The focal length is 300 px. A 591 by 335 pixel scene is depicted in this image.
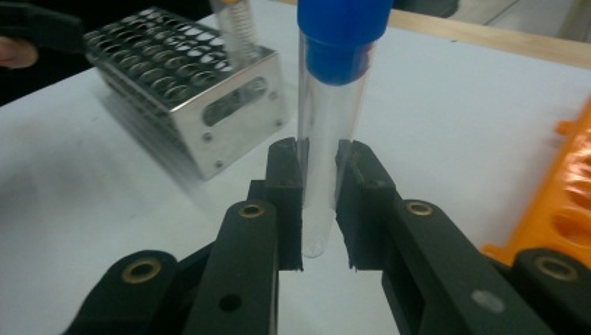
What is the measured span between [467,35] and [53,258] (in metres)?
0.520

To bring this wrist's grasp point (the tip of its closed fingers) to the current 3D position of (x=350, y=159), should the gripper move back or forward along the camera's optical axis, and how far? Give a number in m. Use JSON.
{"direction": "back", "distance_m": 0.024}

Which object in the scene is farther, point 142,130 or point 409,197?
point 142,130

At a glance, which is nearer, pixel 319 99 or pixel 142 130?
pixel 319 99

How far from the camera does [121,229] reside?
0.779ft

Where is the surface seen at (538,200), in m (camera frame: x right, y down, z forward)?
(0.123, 0.017, 0.152)

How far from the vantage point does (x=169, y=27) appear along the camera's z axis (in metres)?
0.322

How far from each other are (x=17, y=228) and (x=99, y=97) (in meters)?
0.199

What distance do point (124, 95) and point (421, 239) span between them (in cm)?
35.9

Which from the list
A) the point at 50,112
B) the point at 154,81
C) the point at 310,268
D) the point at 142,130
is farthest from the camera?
the point at 50,112

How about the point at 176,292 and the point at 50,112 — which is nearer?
the point at 176,292

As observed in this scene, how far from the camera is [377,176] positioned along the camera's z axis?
3.19 inches

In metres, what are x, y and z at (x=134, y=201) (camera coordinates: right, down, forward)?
(-0.137, 0.029, 0.257)

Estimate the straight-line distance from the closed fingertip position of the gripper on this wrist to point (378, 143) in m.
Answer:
0.166

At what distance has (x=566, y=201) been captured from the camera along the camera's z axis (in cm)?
14.7

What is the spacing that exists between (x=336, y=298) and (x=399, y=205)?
0.124 metres

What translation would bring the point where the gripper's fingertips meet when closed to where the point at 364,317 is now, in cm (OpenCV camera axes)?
(3.0, 7.8, 5.7)

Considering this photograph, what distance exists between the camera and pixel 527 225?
0.469 feet

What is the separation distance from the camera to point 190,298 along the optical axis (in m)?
0.063

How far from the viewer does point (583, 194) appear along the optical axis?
14.9 centimetres

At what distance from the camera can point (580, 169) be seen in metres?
0.159

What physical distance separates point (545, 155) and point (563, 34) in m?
1.420

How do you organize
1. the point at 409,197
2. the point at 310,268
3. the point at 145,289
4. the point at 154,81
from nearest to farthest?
the point at 145,289, the point at 310,268, the point at 409,197, the point at 154,81

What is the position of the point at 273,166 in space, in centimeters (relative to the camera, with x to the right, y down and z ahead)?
(-0.6, 0.0, 8.7)

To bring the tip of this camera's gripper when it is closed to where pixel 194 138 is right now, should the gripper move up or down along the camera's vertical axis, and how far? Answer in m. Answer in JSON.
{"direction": "up", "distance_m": 0.028}

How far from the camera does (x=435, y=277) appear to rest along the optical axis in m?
0.053

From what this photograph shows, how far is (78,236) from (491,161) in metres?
0.329
